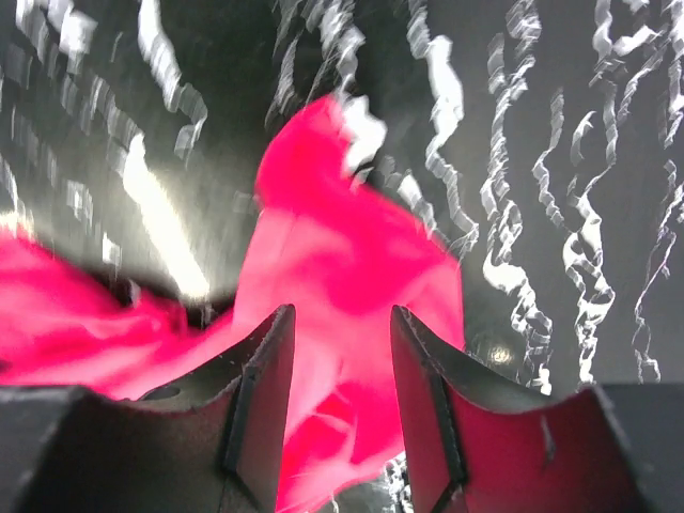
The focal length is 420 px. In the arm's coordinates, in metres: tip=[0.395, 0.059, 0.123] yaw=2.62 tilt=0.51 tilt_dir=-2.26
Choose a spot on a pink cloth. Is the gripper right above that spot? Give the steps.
Pink cloth: pixel (336, 251)
Where the gripper would land: (327, 238)
Offset right in the image ≈ 0.004 m
Offset up in the image ≈ -0.008 m
Image right, in the arm's axes = (cos(yaw), sin(yaw)) = (cos(2.62), sin(2.62)) = (-0.867, 0.498)
Image up, in the arm's axes = (-sin(yaw), cos(yaw)) = (-0.498, -0.867)
Move = offset right · image right + offset up · image up = 0.004 · (-0.867, 0.498) + (-0.008) · (-0.498, -0.867) = (0.001, 0.009) m
Target = tip + move = (0.395, 0.059) + (0.001, 0.009) = (0.396, 0.068) m
Distance to move = √(0.001² + 0.009²) = 0.009 m
Lined up (within 0.02 m)? 0.009 < 0.02, so yes
